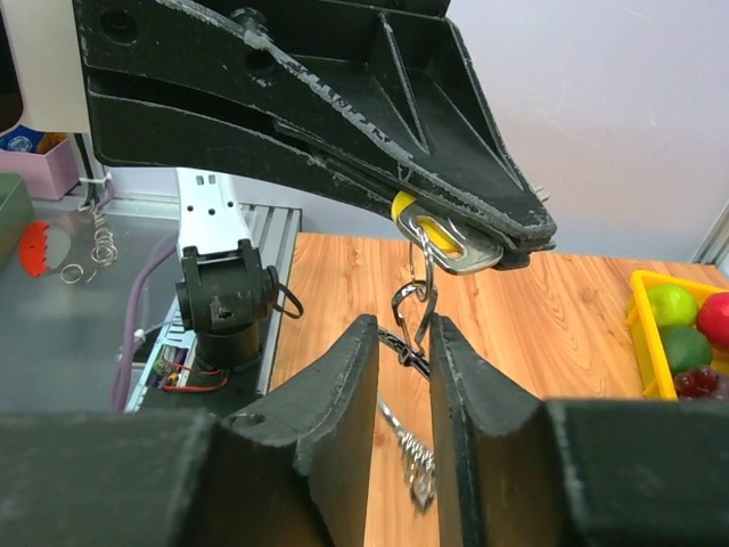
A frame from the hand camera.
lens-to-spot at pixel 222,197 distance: 44.9 centimetres.
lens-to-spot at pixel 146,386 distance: 51.0 centimetres.
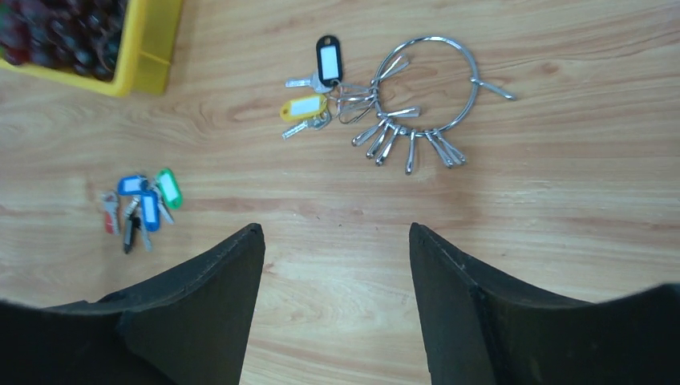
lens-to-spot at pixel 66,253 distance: 46.2 centimetres.
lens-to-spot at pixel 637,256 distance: 22.8 centimetres.
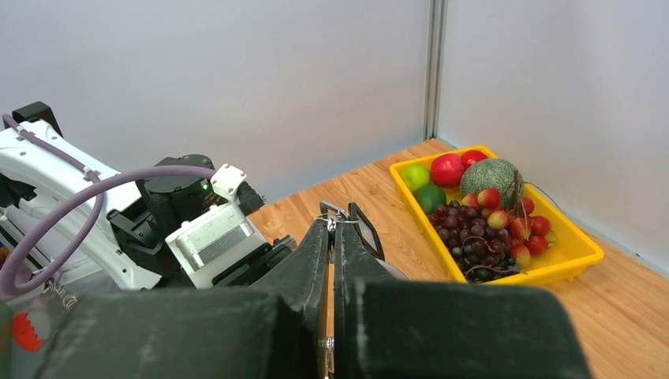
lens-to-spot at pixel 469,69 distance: 82.6 centimetres.
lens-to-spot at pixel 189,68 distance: 66.4 centimetres.
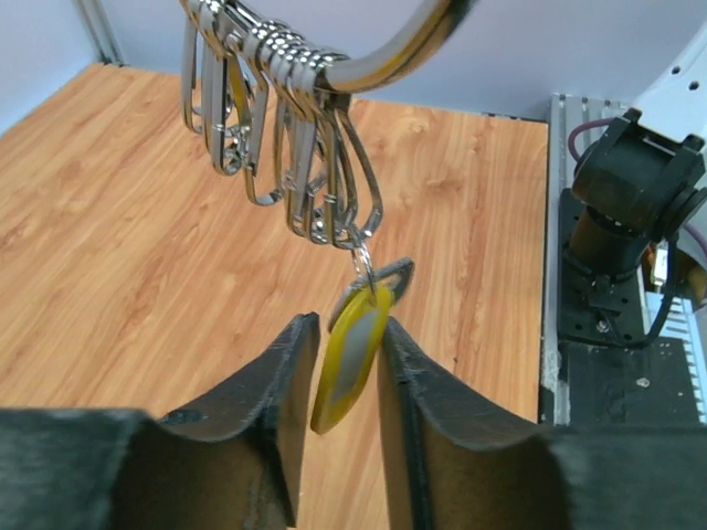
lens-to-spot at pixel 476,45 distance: 65.7 centimetres.
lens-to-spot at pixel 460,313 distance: 44.0 centimetres.
